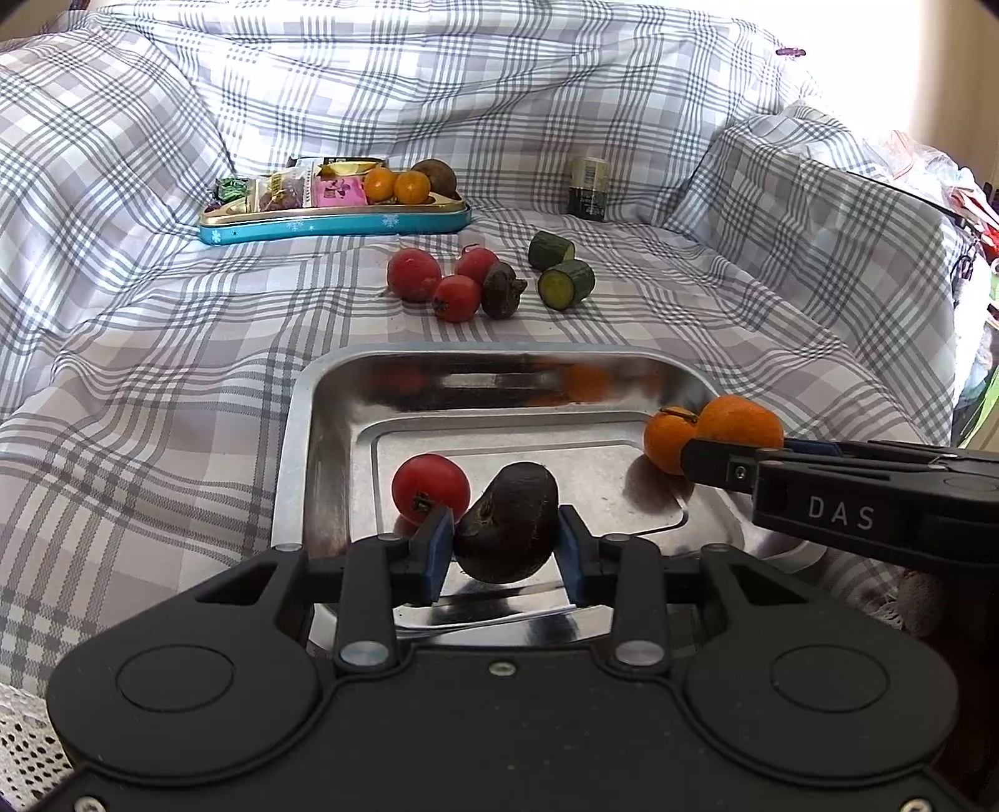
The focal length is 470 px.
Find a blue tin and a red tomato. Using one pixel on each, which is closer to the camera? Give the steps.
Blue tin: pixel (331, 218), depth ~ 41.1 cm
Red tomato: pixel (431, 487), depth ~ 18.5 cm
Compare the depths: 18.5 < 41.1
Closer: red tomato
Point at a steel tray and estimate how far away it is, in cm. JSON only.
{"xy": [301, 449], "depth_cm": 18.3}
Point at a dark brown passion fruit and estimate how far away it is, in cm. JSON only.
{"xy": [508, 526], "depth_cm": 13.4}
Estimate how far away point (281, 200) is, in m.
0.399
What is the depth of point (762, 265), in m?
0.494
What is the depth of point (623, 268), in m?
0.460
